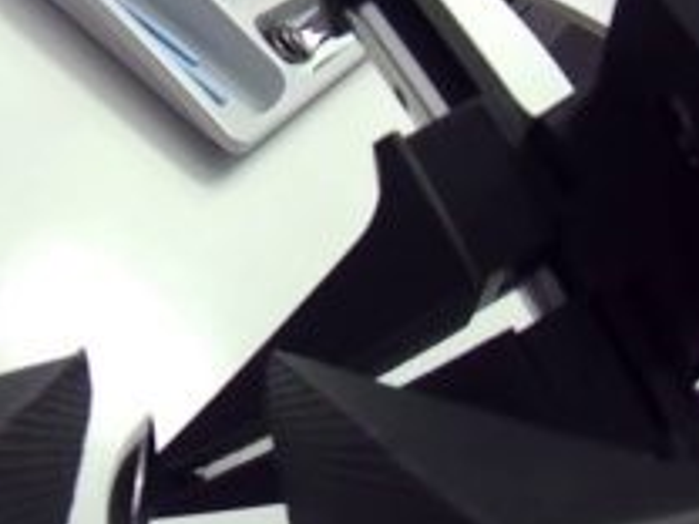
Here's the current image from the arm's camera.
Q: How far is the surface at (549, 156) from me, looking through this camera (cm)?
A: Looks like 12.8 cm.
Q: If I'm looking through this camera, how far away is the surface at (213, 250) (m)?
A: I'd say 0.436 m.
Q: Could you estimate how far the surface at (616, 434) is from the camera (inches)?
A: Depth: 4.8 in.
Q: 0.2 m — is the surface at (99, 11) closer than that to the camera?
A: No
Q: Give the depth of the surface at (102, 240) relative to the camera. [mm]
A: Close to 399 mm.
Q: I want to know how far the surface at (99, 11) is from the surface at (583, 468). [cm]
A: Roughly 44.7 cm in a straight line.
